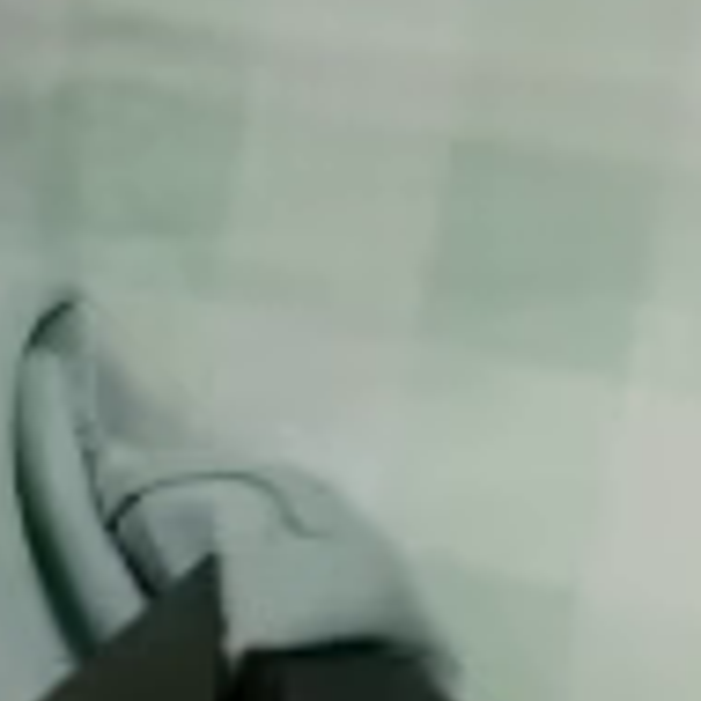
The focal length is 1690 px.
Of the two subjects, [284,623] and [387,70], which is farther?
[387,70]

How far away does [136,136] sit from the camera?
1.066ft

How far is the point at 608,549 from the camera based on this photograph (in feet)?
1.024

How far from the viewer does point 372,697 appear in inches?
6.05

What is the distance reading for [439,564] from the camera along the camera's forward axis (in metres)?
0.320

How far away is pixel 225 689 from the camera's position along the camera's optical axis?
16.6 centimetres

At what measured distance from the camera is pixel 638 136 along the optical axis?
0.304 metres

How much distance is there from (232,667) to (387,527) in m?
0.154

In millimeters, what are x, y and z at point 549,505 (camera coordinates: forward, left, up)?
(314, -36, -28)

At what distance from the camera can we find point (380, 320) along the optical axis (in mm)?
318

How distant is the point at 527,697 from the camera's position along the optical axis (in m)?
0.318

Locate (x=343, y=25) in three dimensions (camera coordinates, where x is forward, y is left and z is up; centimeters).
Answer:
(31.4, 0.1, 6.1)

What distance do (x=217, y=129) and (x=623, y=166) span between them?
0.076 meters

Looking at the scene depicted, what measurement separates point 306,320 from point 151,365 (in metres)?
0.033

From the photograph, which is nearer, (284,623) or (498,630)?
(284,623)

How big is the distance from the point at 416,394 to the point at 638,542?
4.8 centimetres

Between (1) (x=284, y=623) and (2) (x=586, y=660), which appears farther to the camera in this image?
(2) (x=586, y=660)

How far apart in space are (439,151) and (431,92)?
0.011 m

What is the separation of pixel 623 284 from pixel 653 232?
11 mm

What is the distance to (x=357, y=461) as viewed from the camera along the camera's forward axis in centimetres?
32.2

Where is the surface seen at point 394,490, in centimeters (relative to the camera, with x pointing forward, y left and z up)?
(32.1, -0.8, -2.6)
